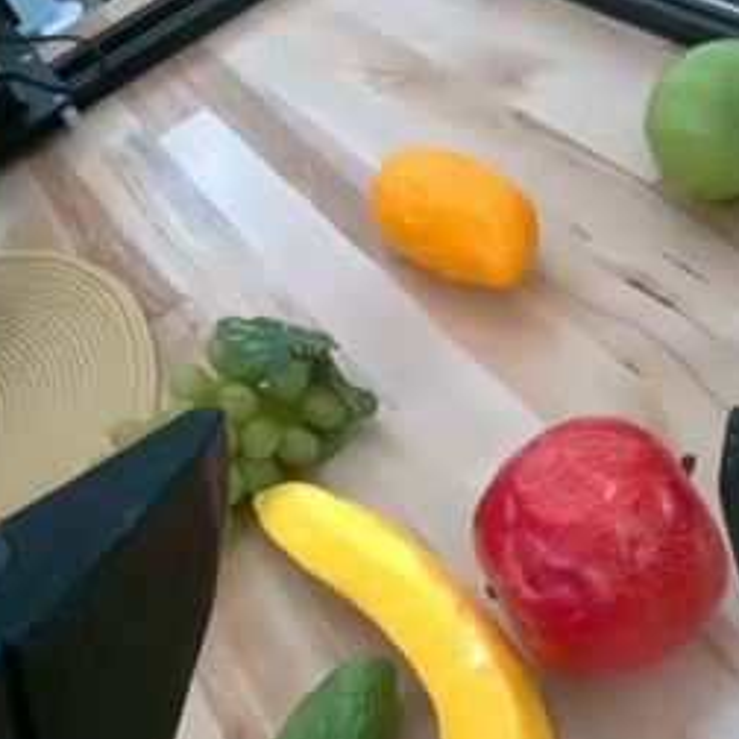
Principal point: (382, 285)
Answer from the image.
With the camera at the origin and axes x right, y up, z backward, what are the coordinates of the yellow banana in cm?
-2.0, -9.4, -35.8
